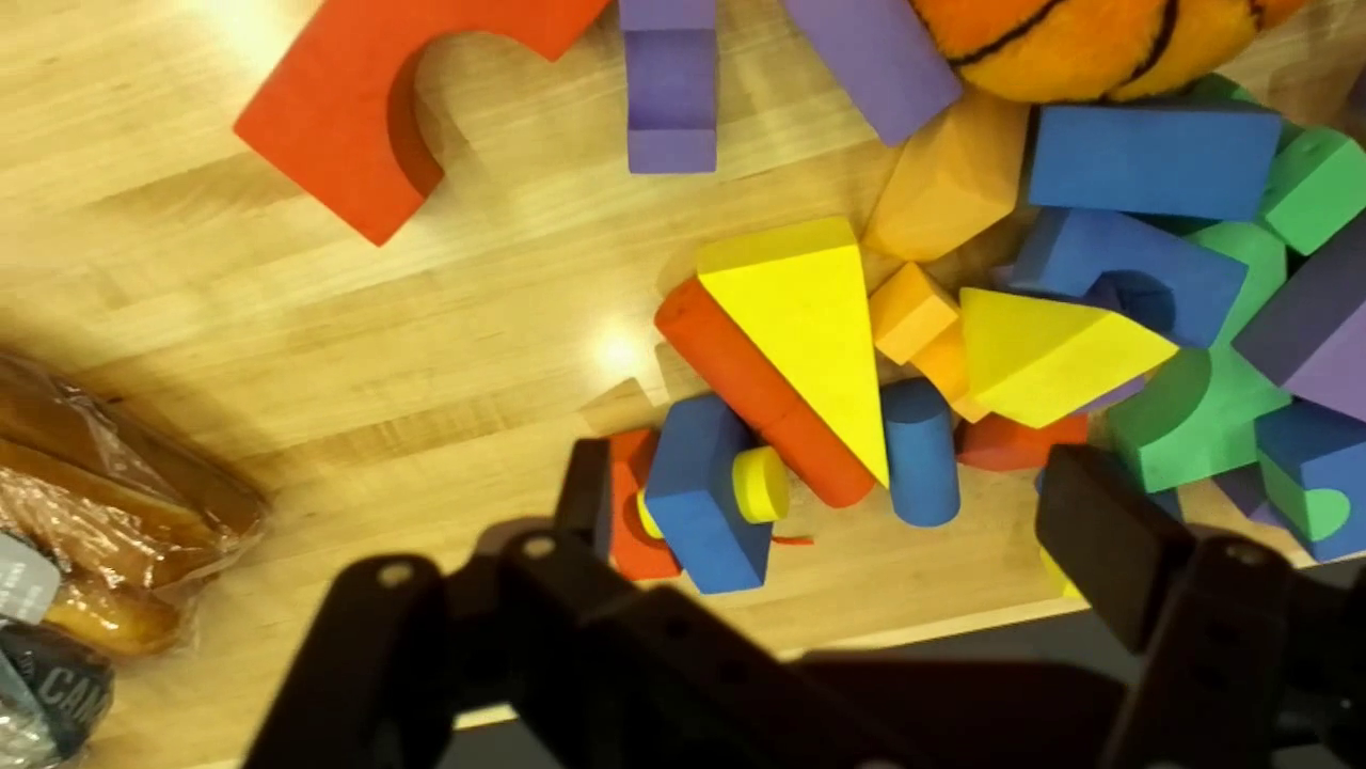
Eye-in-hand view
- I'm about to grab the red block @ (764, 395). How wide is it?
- ~31mm
